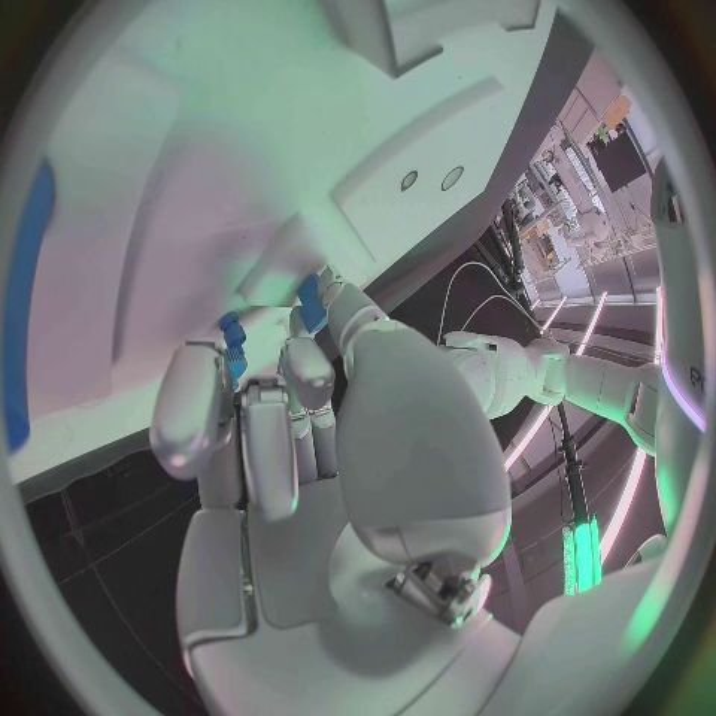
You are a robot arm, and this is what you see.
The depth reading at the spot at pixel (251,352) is 18 cm.
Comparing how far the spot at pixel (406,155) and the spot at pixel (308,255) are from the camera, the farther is the spot at pixel (308,255).
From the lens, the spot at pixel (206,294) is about 8 cm away.
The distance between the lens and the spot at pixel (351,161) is 8 cm.
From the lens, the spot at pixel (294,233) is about 9 cm away.
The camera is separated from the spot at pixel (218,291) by 9 cm.
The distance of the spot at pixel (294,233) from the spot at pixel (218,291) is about 5 cm.
